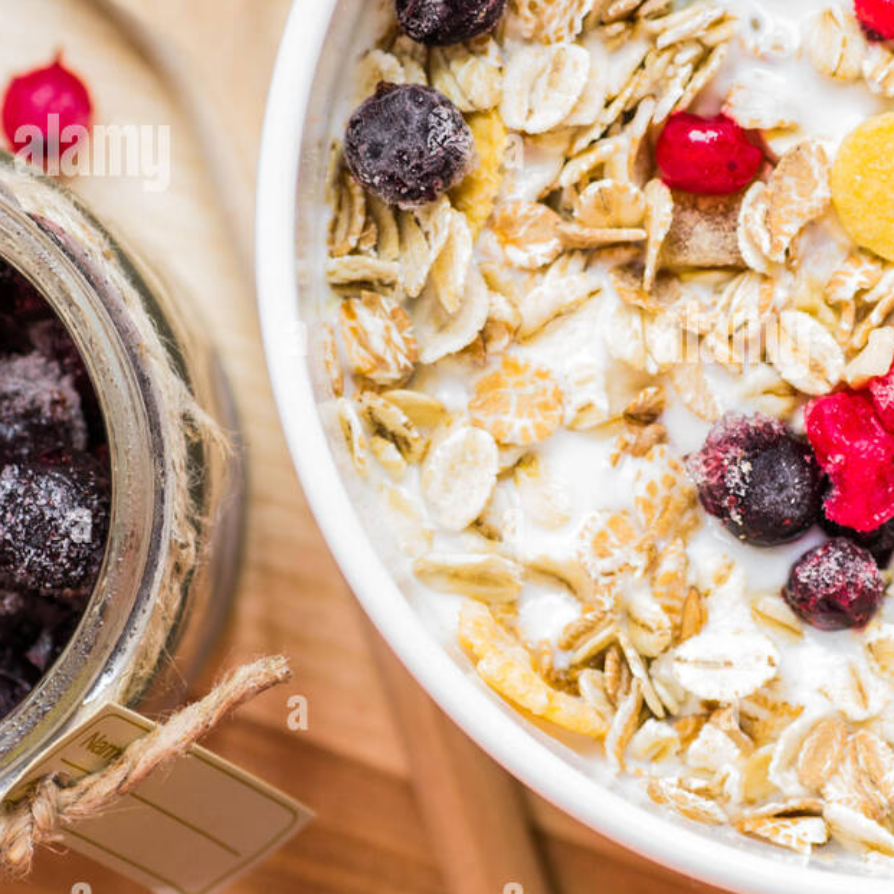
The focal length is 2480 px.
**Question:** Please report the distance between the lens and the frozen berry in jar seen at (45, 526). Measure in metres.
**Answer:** about 0.210 m

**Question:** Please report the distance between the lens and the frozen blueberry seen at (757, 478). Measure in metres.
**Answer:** about 0.216 m

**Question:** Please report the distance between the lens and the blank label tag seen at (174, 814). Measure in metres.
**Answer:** about 0.221 m

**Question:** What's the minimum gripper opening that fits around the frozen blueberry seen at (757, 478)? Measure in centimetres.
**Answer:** about 1.2 cm

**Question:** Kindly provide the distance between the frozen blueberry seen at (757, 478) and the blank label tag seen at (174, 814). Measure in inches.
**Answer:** about 2.4 in

